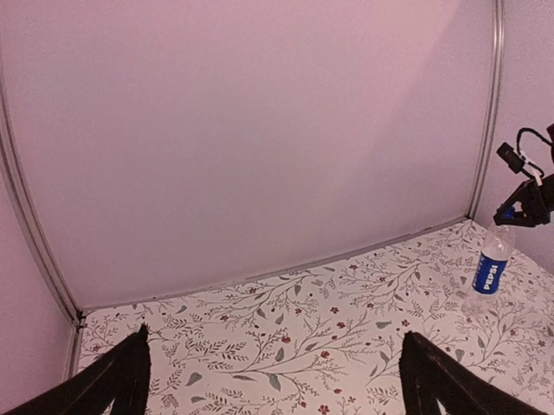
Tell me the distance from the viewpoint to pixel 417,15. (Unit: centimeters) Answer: Somewhere near 52 cm.
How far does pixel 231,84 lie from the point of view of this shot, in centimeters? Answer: Pixel 231,84 sits about 48 cm away.
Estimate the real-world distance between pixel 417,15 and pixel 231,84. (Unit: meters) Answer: It comes to 0.46 m.
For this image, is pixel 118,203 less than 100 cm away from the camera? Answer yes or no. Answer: yes
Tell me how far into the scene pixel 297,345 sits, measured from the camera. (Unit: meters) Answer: It's 0.47 m away.
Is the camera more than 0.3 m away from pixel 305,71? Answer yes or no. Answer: yes
